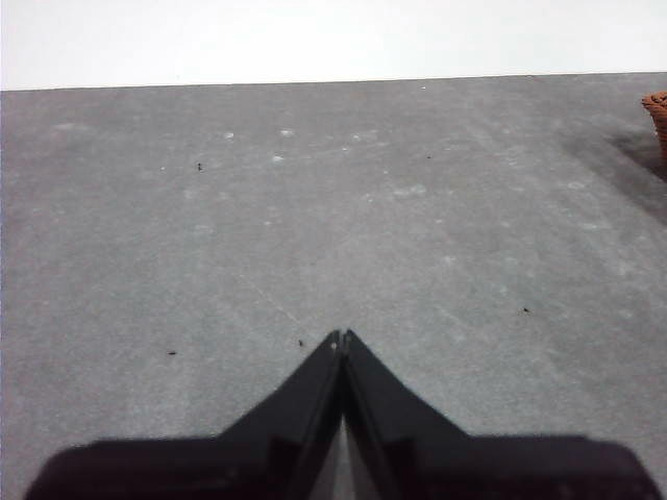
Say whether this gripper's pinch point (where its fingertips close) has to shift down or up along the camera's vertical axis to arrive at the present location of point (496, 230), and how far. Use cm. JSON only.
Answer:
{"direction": "up", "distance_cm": 4.3}

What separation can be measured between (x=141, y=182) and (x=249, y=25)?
33.3 centimetres

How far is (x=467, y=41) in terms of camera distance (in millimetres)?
714

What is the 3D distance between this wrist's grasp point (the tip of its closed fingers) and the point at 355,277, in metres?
0.196

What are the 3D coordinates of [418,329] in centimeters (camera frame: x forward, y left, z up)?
(28.9, -4.7, -4.8)

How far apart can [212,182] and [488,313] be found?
0.899 ft

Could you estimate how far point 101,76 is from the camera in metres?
0.655

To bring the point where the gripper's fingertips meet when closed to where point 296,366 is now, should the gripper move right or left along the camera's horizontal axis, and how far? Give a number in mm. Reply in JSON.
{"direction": "left", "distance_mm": 25}

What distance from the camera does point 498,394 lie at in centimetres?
25.1

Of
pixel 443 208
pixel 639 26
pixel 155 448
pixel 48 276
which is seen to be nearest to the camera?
pixel 155 448

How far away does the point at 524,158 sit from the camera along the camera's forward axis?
49.8 cm

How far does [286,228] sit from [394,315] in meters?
0.126

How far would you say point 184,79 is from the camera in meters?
0.676

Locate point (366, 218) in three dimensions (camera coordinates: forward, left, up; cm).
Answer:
(39.3, -2.1, 2.7)

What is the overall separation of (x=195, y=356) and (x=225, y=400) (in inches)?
1.45

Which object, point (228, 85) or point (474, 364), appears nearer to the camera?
point (474, 364)

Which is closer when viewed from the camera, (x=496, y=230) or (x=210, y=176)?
(x=496, y=230)

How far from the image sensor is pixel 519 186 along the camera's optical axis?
1.465 feet

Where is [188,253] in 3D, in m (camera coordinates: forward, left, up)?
(0.347, 0.112, -0.002)

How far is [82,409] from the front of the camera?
9.36 inches

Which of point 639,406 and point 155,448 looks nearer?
point 155,448

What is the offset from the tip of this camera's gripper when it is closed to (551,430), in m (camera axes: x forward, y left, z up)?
(0.102, -0.104, -0.062)

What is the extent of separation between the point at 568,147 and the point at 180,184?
16.17 inches

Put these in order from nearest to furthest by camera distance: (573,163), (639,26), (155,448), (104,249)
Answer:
(155,448)
(104,249)
(573,163)
(639,26)

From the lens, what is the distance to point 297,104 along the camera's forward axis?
24.50 inches

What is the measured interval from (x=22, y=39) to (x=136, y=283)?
503mm

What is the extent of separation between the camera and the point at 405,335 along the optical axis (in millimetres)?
284
